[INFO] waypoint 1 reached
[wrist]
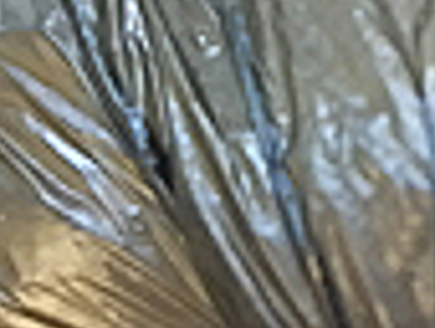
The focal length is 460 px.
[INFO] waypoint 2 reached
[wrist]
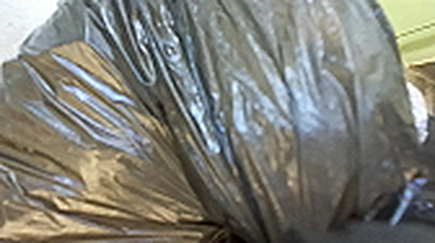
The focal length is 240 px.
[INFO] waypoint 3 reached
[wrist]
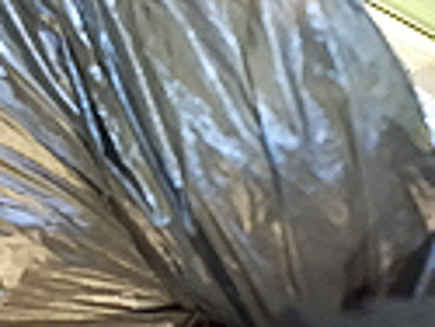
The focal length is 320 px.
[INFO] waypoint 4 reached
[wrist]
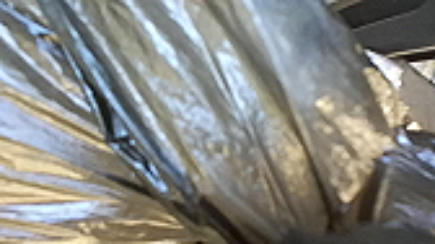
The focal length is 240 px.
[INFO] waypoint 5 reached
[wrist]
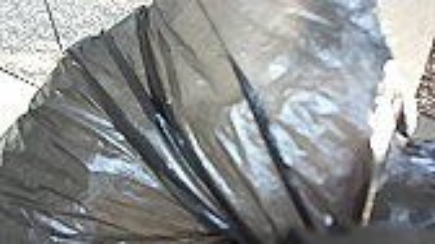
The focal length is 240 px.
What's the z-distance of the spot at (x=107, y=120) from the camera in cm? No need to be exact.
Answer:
14 cm
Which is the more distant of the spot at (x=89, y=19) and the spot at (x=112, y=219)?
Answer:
The spot at (x=89, y=19)
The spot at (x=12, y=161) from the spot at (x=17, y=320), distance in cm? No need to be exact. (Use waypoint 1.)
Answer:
4 cm
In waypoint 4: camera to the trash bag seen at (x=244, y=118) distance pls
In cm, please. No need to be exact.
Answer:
13 cm
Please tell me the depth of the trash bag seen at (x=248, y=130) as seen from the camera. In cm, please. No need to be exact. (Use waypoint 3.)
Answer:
13 cm
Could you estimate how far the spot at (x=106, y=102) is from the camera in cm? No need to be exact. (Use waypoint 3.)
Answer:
13 cm
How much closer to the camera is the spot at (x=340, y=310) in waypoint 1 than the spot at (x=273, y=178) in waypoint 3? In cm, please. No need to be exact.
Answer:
2 cm
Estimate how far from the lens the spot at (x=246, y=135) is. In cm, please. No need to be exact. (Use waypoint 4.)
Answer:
13 cm
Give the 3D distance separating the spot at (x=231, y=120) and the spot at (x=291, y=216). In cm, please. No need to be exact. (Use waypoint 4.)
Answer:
6 cm
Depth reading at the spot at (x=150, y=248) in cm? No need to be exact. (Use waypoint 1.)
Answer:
13 cm
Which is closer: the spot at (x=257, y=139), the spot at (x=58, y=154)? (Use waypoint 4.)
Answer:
The spot at (x=257, y=139)
